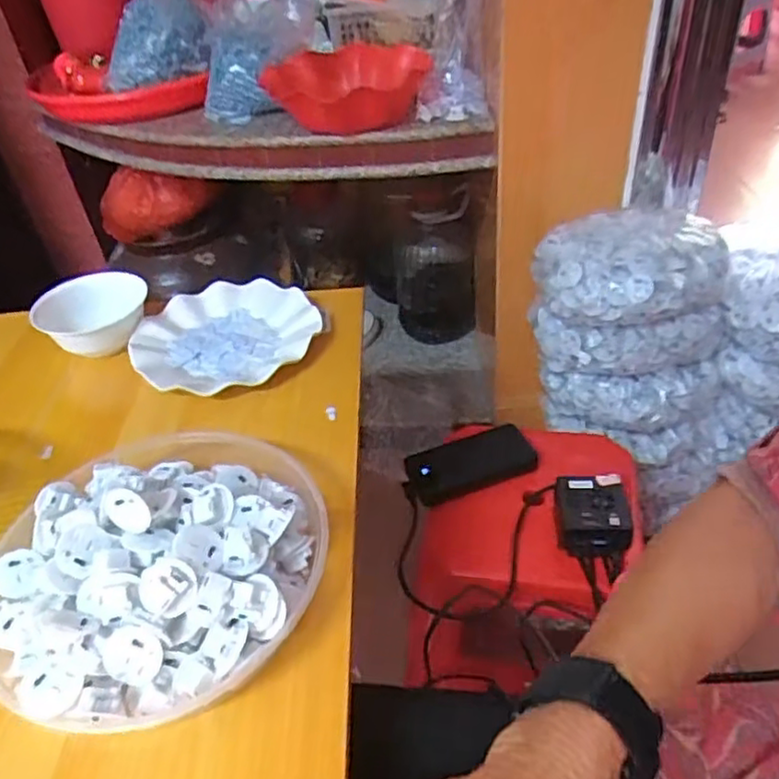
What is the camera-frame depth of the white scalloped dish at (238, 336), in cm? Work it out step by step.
Edge pixels: (134, 369), (316, 306)
Physical size parallel to the image plane ≈ 19.9 cm
Size in pixels = sqrt((316 - 134)^2 + (369 - 306)^2) = 193 px
Focal length ≈ 670 px
Distance from the camera = focal length * physical size / size in pixels = 670 * 19.9 / 193 = 69.1 cm
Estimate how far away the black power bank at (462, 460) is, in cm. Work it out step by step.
Edge pixels: (407, 486), (530, 442)
Physical size parallel to the image plane ≈ 16.4 cm
Size in pixels = sqrt((530 - 407)^2 + (486 - 442)^2) = 131 px
Distance from the camera = focal length * physical size / size in pixels = 670 * 16.4 / 131 = 83.9 cm
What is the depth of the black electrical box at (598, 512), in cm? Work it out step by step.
Edge pixels: (594, 475), (594, 557)
Physical size parallel to the image plane ≈ 9.1 cm
Size in pixels = 557 - 475 = 82 px
Distance from the camera = focal length * physical size / size in pixels = 670 * 9.1 / 82 = 74.4 cm
